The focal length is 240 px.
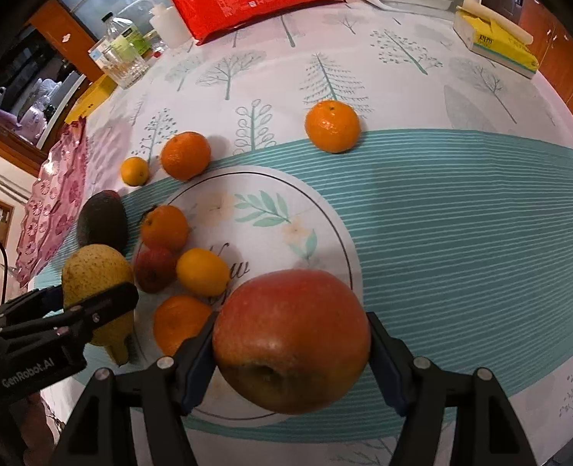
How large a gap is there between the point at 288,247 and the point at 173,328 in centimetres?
9.3

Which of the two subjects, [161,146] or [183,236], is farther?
[161,146]

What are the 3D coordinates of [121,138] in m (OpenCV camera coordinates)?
(-0.252, -0.151, 0.275)

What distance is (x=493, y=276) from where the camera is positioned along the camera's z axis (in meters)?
0.118

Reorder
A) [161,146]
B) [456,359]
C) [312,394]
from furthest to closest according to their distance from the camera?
[161,146] → [456,359] → [312,394]

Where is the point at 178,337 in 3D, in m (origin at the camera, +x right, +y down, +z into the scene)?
(-0.067, 0.062, 0.123)

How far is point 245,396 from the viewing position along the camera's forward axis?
0.079m

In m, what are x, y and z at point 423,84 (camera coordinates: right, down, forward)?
(0.142, -0.162, 0.182)

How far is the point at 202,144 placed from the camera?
17.6cm

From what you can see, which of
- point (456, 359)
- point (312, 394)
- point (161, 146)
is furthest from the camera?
point (161, 146)

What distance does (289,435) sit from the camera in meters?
0.118

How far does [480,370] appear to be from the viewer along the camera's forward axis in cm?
5.4

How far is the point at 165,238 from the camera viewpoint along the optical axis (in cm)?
15.7

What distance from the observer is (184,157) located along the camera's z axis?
17.0 centimetres

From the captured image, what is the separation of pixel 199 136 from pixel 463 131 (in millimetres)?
234

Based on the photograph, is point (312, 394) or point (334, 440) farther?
point (334, 440)

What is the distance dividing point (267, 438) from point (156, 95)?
44.7 centimetres

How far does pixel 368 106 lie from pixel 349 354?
200mm

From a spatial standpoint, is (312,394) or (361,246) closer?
(312,394)

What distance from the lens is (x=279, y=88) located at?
0.216 metres

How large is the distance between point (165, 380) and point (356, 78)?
276 mm

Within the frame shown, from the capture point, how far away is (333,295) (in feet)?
0.274

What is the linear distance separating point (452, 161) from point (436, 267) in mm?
92
